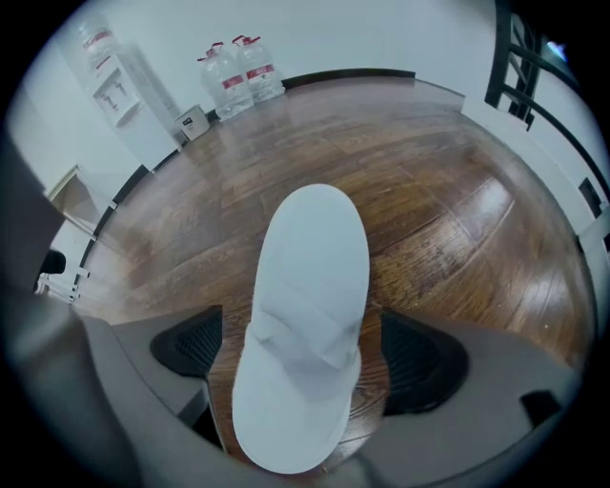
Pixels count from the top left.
Estimate the distance from the camera to point (260, 169). Give it in cm. Just the number.
Answer:
27.8
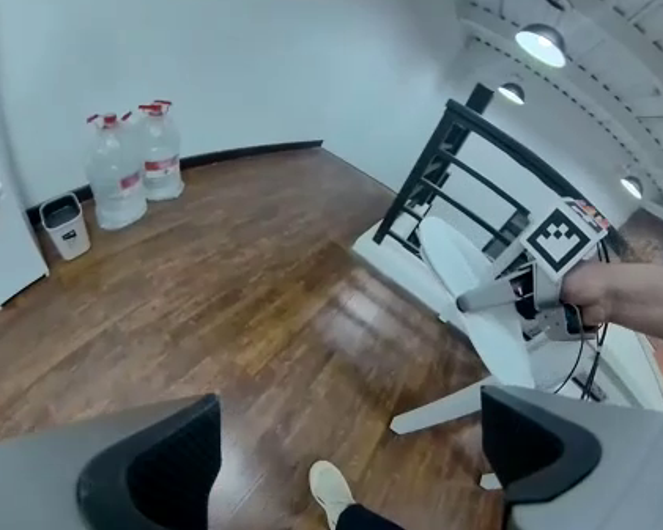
Estimate the distance from the camera to point (270, 192). Give it in cm. Just the number.
Answer:
171.8
